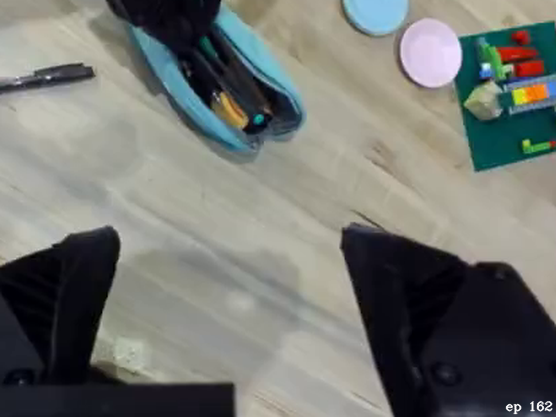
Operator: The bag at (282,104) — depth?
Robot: around 46.7 cm
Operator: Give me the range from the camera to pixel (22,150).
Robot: around 44.9 cm
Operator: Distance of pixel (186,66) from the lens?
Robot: around 46.8 cm
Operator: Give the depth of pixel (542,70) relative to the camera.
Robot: around 62.1 cm
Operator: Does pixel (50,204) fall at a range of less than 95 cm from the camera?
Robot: yep
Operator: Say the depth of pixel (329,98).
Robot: around 55.3 cm
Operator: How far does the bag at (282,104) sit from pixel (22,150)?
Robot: around 25.2 cm
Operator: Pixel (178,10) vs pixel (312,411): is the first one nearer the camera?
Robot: yep
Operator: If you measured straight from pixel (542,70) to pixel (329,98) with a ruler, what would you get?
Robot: around 26.9 cm
